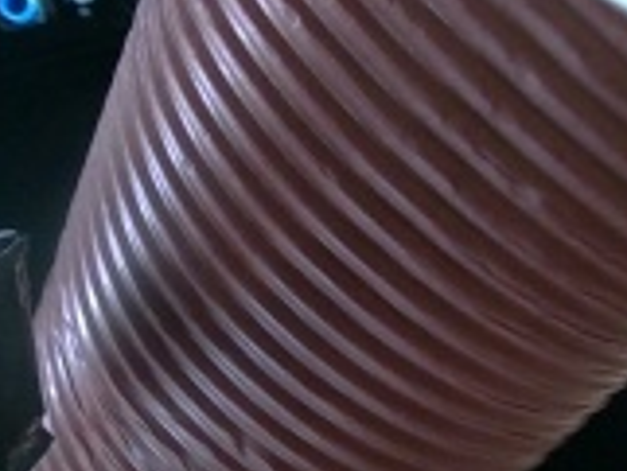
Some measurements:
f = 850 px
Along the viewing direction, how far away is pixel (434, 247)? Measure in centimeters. 7.5 centimeters.
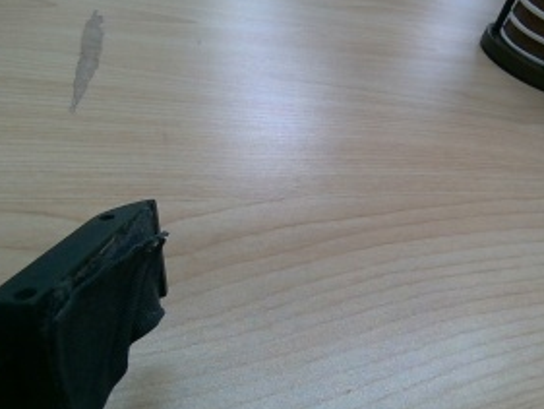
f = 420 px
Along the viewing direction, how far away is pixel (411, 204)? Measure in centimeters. 17.8 centimeters.
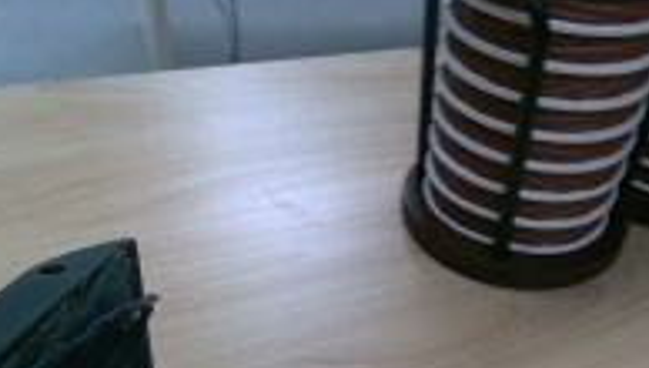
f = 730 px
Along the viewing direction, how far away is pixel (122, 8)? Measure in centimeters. 228.5 centimeters.
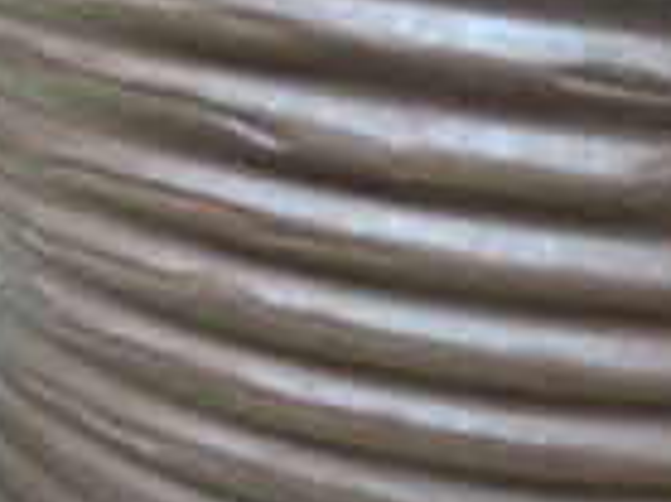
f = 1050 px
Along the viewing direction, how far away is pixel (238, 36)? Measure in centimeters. 5.2 centimeters.
